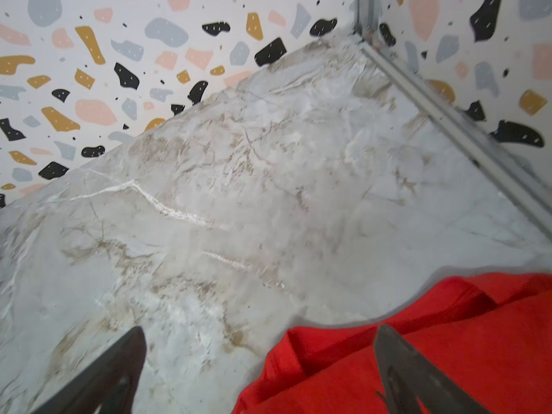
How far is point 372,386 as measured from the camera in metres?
0.172

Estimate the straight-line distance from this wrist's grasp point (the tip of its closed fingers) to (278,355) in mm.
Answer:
121

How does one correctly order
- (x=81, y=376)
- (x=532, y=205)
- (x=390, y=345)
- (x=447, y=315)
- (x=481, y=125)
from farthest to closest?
(x=481, y=125) → (x=532, y=205) → (x=447, y=315) → (x=390, y=345) → (x=81, y=376)

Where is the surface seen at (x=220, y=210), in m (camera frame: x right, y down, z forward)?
(-0.073, 0.004, 0.296)

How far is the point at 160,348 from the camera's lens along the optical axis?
23.7 centimetres

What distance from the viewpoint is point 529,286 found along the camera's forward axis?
183mm

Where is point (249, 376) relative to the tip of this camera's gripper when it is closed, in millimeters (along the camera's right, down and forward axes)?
(-17, 92, 113)

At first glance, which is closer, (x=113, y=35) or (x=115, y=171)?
(x=113, y=35)

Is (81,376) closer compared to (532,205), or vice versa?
(81,376)

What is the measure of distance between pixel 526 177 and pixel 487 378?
0.199 meters

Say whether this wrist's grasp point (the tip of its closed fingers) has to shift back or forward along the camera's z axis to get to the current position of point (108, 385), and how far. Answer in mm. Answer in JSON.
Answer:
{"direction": "back", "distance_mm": 26}

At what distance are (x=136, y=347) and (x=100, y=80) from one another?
1.462ft

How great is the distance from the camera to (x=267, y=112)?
35.2 cm

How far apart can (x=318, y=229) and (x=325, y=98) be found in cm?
18.7

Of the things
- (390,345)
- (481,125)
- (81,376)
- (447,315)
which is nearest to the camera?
(81,376)

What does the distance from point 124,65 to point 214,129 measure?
177 millimetres

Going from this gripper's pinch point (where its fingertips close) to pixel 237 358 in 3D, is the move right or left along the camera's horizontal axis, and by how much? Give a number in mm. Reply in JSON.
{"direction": "left", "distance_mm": 29}

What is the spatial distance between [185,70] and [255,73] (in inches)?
4.84

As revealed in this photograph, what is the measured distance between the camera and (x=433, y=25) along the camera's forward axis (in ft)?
0.981

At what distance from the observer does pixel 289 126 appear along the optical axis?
32.8cm

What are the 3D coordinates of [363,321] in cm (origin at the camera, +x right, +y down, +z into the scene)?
(7.4, 9.1, 20.5)

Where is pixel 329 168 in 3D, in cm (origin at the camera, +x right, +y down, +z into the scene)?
(6.2, -4.3, 28.0)

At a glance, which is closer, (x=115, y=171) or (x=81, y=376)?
(x=81, y=376)

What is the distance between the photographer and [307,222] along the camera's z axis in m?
0.257

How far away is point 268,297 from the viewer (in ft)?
0.764

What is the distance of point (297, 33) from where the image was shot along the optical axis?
40.5cm

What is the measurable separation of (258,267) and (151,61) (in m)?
0.363
